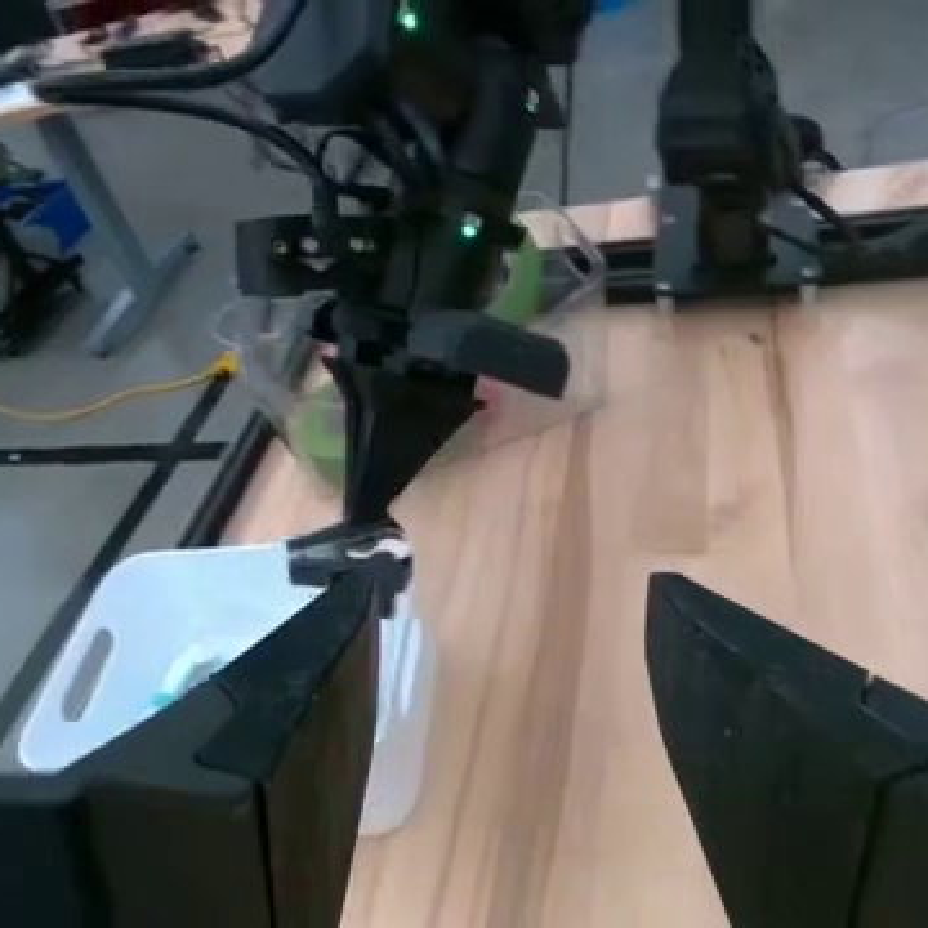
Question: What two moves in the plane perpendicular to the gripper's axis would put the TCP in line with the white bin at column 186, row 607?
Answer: 16.8 cm to the left; 19.7 cm down.

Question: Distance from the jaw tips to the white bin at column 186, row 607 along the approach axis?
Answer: About 35.4 cm.

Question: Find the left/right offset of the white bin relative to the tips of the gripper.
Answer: 16.8 cm to the left.

